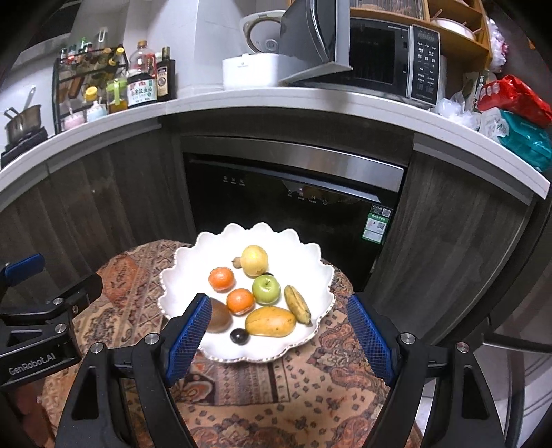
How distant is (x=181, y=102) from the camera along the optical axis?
1.421ft

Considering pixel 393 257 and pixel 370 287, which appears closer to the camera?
pixel 393 257

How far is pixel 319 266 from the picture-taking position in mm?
365

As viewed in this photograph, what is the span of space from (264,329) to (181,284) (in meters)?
0.165

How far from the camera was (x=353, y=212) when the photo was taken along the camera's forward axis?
42.8cm

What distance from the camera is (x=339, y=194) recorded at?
1.384ft

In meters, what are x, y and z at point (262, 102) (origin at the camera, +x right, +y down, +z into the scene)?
(-0.033, -0.264, 0.356)

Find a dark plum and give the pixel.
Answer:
(239, 336)

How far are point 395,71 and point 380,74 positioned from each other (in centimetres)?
4.6

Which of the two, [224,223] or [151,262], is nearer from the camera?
[151,262]

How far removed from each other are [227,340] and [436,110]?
70.0 centimetres

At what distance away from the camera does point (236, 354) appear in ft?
0.873

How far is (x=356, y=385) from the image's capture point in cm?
23.7

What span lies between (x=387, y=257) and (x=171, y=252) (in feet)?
1.663

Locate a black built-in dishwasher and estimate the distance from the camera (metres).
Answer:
(293, 203), 0.490 metres

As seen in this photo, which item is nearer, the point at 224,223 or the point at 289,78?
the point at 289,78

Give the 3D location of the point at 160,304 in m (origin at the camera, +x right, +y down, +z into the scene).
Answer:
(-0.174, 0.099, 0.268)

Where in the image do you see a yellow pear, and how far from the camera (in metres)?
[254, 261], 0.381 metres

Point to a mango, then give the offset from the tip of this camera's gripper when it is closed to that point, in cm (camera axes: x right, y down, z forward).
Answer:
(271, 321), offset (-1.2, 8.6, 16.2)

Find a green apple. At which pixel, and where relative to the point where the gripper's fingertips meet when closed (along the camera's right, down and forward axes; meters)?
[266, 289], offset (-0.021, 0.047, 0.201)

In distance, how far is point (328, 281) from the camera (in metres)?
0.329

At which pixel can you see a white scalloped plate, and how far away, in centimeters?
(304, 257), 39.6 centimeters

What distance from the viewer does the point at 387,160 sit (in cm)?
33.9
